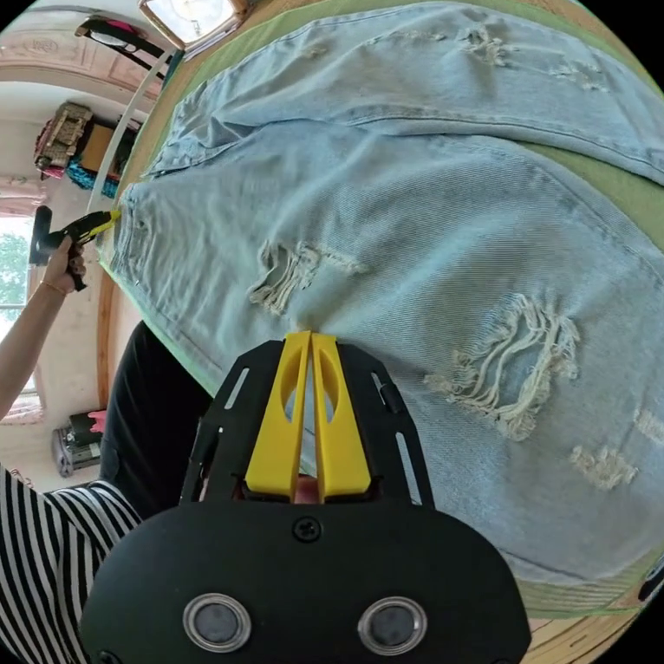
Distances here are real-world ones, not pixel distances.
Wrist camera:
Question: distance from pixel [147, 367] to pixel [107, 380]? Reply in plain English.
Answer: approx 381.3 cm

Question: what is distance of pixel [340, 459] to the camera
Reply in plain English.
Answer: Pixel [340, 459] sits about 6.5 cm away.

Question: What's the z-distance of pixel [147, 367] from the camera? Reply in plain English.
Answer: Pixel [147, 367] sits about 34.1 cm away.

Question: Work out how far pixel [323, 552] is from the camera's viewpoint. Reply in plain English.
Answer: Depth: 3.8 cm.

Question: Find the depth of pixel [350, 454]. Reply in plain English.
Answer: Roughly 6.7 cm.

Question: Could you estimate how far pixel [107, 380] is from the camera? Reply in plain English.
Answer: Estimated at 259.3 cm.

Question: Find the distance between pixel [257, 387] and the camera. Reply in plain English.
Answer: Roughly 8.4 cm from the viewpoint.

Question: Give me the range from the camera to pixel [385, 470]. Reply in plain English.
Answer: About 6.3 cm.

